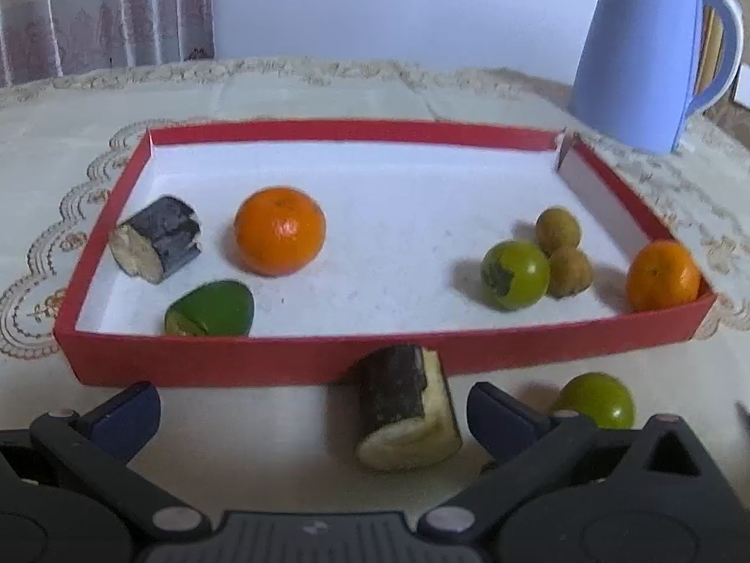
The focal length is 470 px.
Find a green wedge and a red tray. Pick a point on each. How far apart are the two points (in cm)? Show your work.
Green wedge: pixel (210, 309), depth ~ 16.7 cm
Red tray: pixel (265, 361), depth ~ 16.0 cm
Gap across the image ~ 2.7 cm
Depth gap = 16.7 - 16.0 = 0.7 cm
Total distance = sqrt(gap across the image**2 + depth gap**2) = sqrt(2.7**2 + 0.7**2) = 2.8 cm
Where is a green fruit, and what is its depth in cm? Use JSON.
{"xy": [598, 400], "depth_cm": 13.9}
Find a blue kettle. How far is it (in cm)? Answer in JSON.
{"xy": [647, 51], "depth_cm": 37.0}
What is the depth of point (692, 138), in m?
0.496
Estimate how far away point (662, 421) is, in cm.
7.5
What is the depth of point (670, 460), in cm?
6.7
